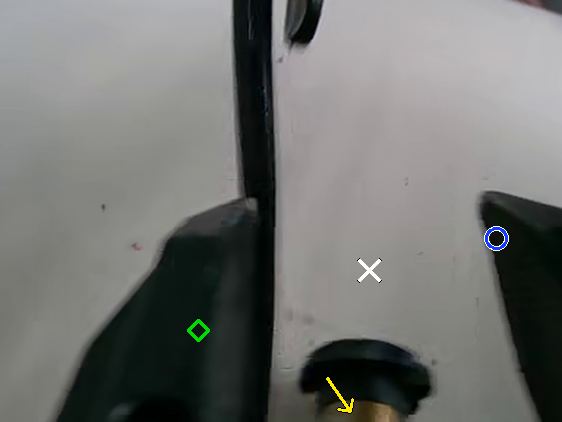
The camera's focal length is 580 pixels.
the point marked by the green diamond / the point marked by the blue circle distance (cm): 5.5
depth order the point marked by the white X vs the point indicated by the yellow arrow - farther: point marked by the white X
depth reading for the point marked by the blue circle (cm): 9.5
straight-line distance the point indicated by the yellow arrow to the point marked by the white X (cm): 9.1
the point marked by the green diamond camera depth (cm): 6.5
